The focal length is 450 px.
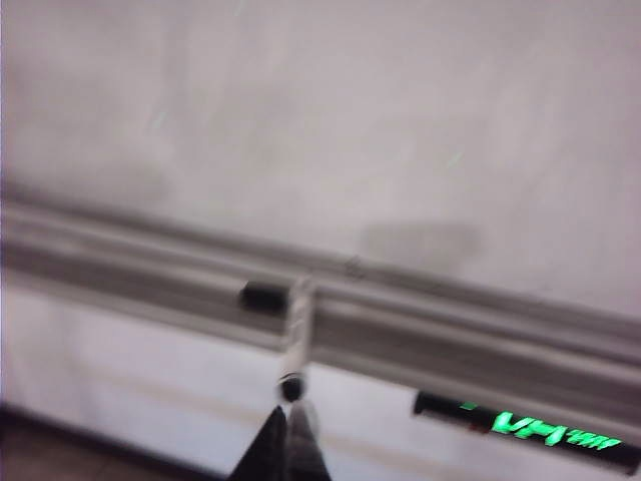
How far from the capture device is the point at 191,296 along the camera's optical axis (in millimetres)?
352

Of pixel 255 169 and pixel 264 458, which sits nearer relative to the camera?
pixel 264 458

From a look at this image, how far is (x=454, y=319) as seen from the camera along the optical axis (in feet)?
1.119

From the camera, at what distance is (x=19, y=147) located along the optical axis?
38.1 cm

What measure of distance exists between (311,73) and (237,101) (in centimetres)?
5.6

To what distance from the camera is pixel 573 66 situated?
24.1 cm

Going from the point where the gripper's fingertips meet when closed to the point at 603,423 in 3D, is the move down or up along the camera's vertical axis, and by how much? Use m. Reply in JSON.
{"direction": "down", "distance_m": 0.074}

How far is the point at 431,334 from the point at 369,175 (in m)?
0.125

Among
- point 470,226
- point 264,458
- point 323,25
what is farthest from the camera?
point 470,226

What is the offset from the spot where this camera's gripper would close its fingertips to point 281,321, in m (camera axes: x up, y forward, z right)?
(-0.023, 0.238, -0.024)

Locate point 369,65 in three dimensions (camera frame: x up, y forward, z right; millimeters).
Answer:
(102, 269, 25)

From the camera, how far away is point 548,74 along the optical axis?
24.6cm

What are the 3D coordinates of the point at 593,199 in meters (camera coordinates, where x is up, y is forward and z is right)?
(0.023, 0.274, 0.160)

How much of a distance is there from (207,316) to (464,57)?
0.784ft

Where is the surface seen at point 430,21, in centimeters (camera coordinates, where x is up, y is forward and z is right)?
(11.8, 24.8, 5.6)

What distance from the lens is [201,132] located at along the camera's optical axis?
325 millimetres

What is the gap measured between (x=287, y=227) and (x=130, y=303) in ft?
0.423

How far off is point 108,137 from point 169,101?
6.8 centimetres

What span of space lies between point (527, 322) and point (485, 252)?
0.210 ft

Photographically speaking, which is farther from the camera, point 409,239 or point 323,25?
point 409,239

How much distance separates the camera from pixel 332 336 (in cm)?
32.3

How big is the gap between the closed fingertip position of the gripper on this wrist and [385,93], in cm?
22.3

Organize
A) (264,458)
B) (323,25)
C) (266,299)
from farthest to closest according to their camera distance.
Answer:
(266,299)
(323,25)
(264,458)

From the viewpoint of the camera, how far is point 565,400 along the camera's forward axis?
288 millimetres

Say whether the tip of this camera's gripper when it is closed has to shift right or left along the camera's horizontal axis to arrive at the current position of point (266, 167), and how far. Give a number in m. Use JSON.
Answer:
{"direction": "left", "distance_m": 0.033}

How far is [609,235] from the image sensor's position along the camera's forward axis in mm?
283

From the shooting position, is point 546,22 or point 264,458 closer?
point 264,458
